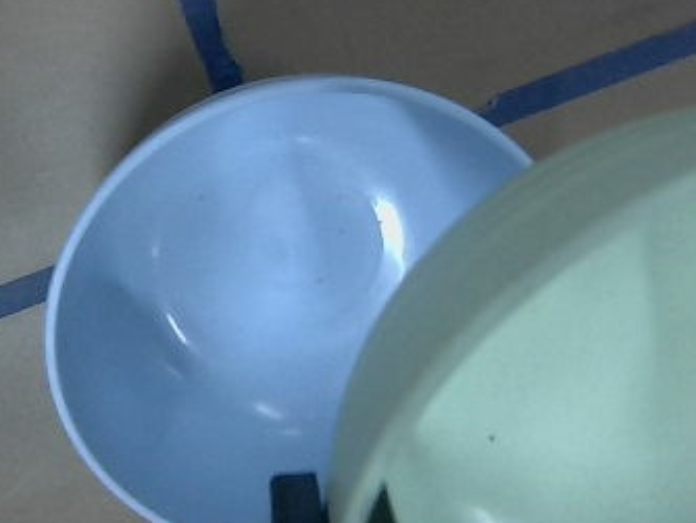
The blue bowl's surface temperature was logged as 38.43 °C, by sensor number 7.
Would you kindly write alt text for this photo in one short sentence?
A pale green bowl in a gripper partly covers a blue bowl on a brown surface marked with blue tape.
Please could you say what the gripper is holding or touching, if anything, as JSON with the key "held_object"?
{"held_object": "pale green bowl"}
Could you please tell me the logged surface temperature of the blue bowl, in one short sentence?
The blue bowl's surface temperature was logged as 38.43 °C.
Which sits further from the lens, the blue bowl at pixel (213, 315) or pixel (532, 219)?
the blue bowl at pixel (213, 315)
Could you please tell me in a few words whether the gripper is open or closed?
Closed on a rim
